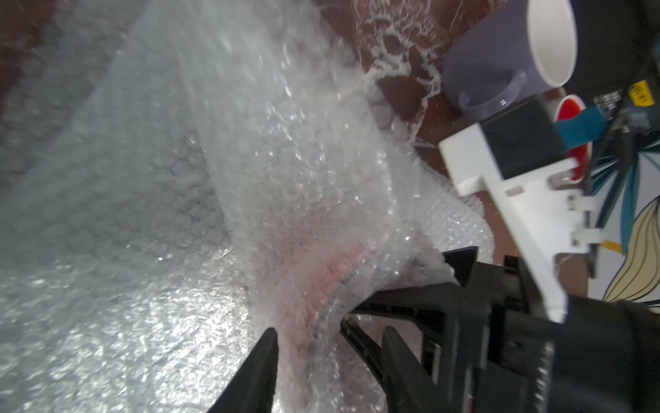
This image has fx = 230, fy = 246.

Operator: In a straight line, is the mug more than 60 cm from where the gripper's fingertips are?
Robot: no
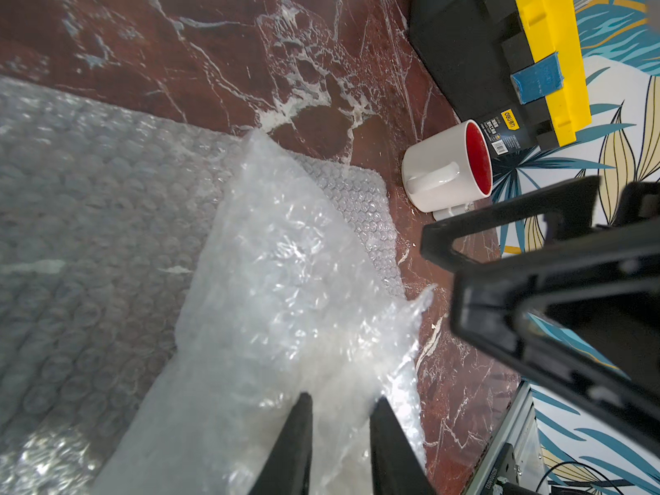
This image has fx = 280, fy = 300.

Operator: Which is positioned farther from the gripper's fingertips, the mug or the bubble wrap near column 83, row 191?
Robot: mug
